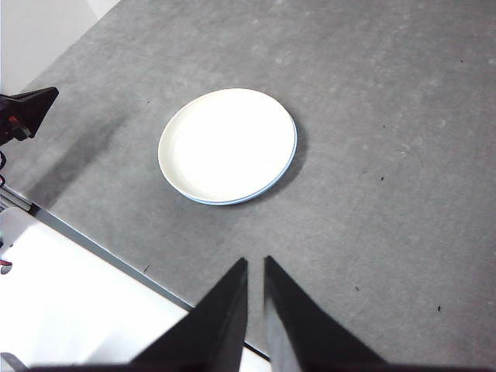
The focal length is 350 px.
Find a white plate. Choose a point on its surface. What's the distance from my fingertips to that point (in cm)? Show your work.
Where the fingertips would meet: pixel (257, 268), depth ~ 12.3 cm
White plate: pixel (226, 143), depth ~ 53.5 cm
Forward = object depth - fingertip depth = 53.5 - 12.3 = 41.2 cm
Right of the fingertips ~ -4.3 cm
Down from the fingertips ~ -9.3 cm
Distance = sqrt(forward**2 + right**2 + down**2) = sqrt(41.2**2 + (-4.3)**2 + (-9.3)**2) = 42.5 cm
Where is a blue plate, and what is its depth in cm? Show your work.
Position in the image: (289, 158)
Edge pixels: (180, 193), (274, 99)
Apparent size = sqrt((274 - 180)**2 + (193 - 99)**2) = 133 px
Physical size ~ 20.0 cm
Depth = focal length * physical size / apparent size = 350 * 20.0 / 133 = 52.6 cm
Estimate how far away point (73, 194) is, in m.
0.56
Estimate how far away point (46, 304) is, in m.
0.47
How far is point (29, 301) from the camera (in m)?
0.48
